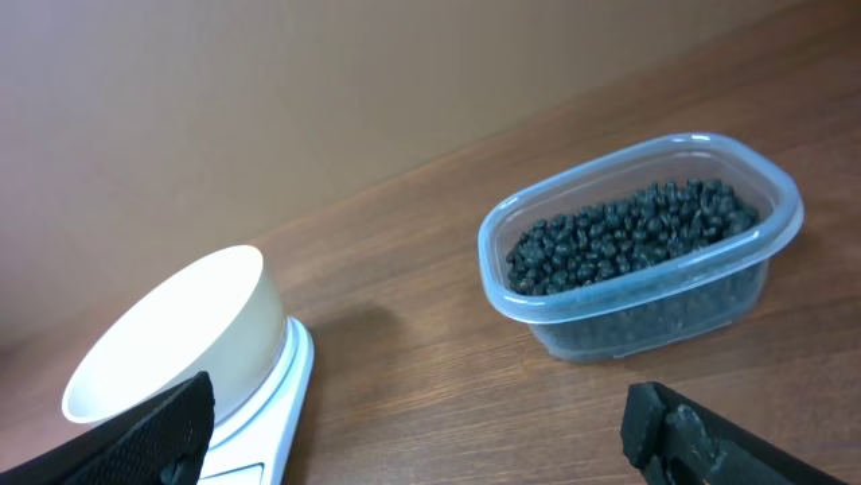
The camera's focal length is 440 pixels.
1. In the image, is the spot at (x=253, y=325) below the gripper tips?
No.
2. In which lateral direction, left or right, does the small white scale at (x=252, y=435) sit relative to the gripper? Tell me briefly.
Left, I think.
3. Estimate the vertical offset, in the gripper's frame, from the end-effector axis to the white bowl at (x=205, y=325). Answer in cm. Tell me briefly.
You'd move 17 centimeters down.
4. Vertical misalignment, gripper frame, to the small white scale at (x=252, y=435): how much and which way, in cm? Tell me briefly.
Looks like 18 centimeters down.
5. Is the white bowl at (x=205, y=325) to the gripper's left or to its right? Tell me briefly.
Confirmed: left.
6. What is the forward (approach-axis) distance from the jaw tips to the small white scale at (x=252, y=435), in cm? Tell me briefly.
15 centimeters more.
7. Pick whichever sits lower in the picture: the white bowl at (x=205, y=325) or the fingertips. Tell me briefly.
The fingertips are lower in the picture.
